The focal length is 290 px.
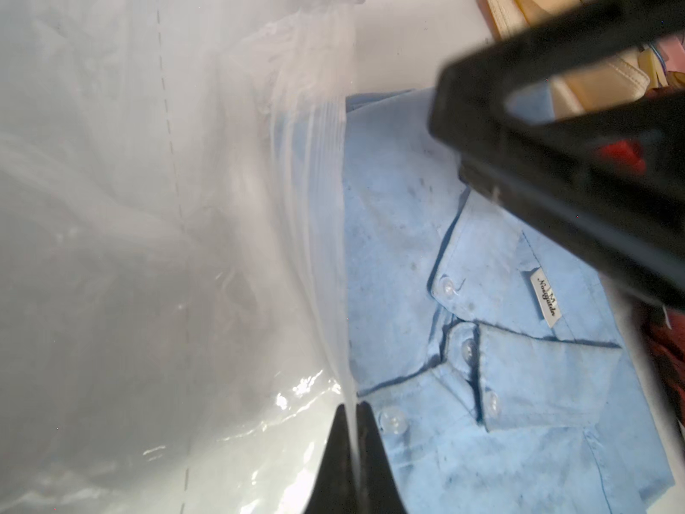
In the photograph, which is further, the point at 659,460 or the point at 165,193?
the point at 659,460

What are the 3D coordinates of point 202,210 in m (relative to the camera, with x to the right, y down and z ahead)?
(-0.069, -0.022, 0.144)

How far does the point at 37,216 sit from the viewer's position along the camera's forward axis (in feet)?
0.409

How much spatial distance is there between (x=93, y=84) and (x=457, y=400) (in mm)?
225

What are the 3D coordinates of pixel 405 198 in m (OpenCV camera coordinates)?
(0.031, -0.027, 0.142)

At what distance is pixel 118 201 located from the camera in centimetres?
13.5

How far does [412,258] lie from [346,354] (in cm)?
5.3

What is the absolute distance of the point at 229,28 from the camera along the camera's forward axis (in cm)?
16.9

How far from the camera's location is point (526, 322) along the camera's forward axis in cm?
15.8

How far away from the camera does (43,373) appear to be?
0.116 meters

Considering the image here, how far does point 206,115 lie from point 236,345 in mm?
113

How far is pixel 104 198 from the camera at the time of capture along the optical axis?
0.133 metres

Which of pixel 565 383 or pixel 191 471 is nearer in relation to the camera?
pixel 191 471

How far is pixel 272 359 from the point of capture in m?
0.139

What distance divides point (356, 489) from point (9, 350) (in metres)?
0.140

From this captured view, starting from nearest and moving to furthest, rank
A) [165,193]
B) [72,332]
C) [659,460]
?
[72,332] < [165,193] < [659,460]

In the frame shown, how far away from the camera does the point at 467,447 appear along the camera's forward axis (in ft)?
0.443

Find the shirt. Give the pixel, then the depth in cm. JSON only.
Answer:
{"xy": [452, 355], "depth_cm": 13.8}
